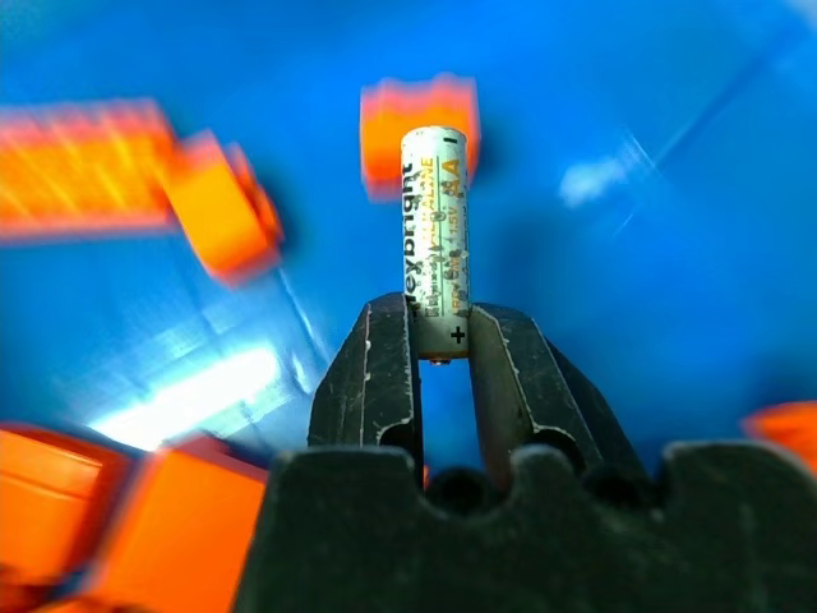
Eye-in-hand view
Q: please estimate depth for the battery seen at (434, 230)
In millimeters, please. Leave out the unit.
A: 109
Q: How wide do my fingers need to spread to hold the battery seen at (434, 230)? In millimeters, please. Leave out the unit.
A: 14
